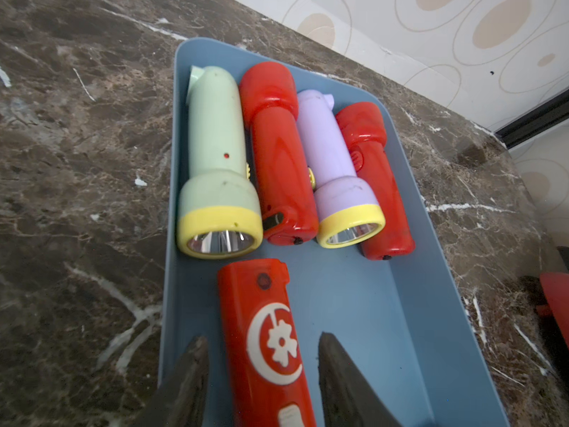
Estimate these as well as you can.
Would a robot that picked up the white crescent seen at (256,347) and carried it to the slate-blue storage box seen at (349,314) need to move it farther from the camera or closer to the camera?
Farther.
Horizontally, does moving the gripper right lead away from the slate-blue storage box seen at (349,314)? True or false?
False.
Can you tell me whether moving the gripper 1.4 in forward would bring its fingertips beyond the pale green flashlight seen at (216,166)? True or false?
False.
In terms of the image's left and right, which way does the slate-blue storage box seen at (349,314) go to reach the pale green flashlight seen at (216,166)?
Left.
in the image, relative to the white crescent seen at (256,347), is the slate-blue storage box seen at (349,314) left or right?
Right.
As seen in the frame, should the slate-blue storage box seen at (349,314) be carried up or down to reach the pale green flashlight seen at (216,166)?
Up.
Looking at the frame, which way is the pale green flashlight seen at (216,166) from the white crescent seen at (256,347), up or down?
Up.
